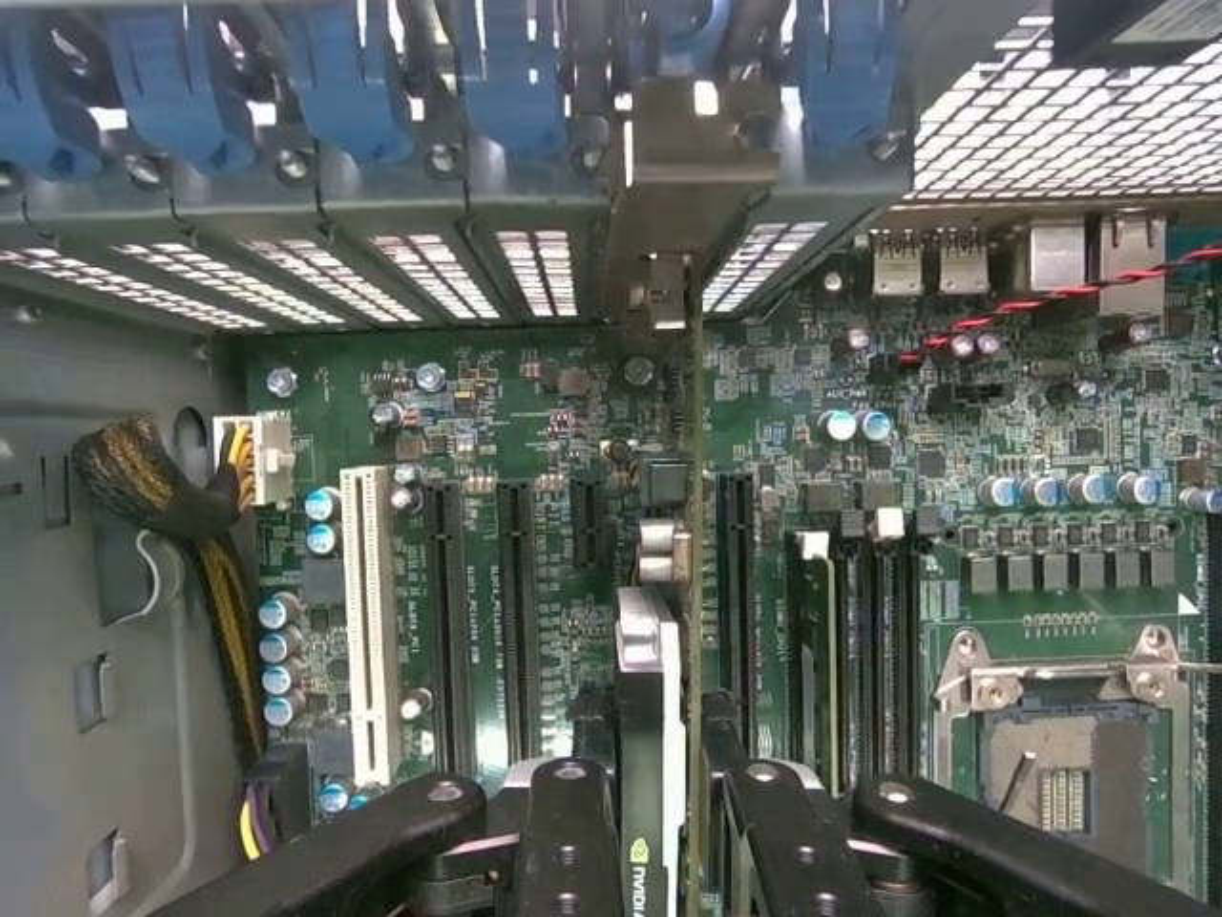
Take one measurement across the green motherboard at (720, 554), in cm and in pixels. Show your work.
Real span ~ 27.6 cm
Edge pixels: (258, 526), (1207, 585)
Span in pixels = sqrt((1207 - 258)**2 + (585 - 526)**2) = 951 px
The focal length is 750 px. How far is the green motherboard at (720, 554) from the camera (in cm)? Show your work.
Depth = focal length * real span / span in pixels = 750 * 27.6 / 951 = 21.8 cm
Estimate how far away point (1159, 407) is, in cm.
21.6
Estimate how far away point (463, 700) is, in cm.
21.4
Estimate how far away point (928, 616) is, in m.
0.217
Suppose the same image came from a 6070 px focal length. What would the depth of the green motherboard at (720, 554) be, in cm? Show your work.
Depth = focal length * real span / span in pixels = 6070 * 27.6 / 951 = 176.2 cm
